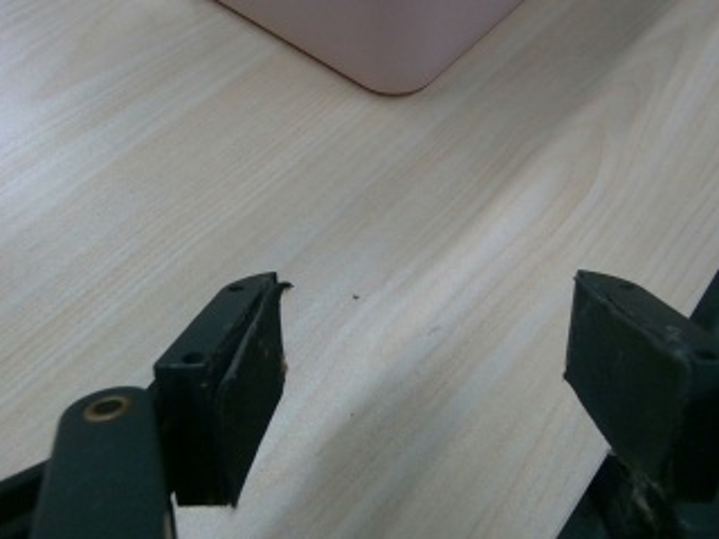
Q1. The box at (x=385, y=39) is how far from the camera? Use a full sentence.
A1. The picture puts the box at (x=385, y=39) at a depth of 6.8 inches.

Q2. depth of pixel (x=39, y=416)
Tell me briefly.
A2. The range from the camera to pixel (x=39, y=416) is 5.6 inches.

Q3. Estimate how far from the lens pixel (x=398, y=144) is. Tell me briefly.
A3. Pixel (x=398, y=144) is at a depth of 7.3 inches.

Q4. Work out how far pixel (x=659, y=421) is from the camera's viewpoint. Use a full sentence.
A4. From the look of it, pixel (x=659, y=421) is 2.7 inches from the camera.

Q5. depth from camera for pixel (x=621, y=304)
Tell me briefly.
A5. Looking through the camera, pixel (x=621, y=304) is about 3.2 inches away.

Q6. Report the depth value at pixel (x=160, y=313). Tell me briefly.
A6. The distance between the lens and pixel (x=160, y=313) is 6.2 inches.

